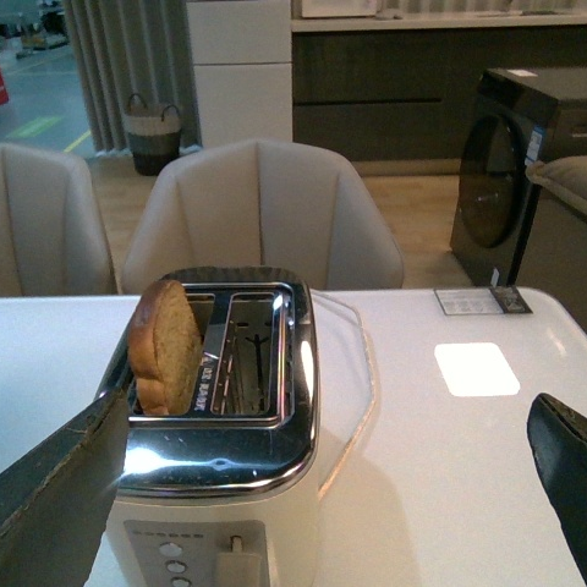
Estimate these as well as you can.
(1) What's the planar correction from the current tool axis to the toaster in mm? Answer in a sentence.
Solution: The lateral and vertical move bringing the gripper in line with the toaster is 47mm left and 162mm down.
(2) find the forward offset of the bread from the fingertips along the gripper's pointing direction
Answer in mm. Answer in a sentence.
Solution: The forward offset of the bread from the gripper's fingertips along the gripper's pointing direction is 199mm.
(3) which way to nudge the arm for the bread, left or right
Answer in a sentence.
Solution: To reach the bread, the hand has to go left.
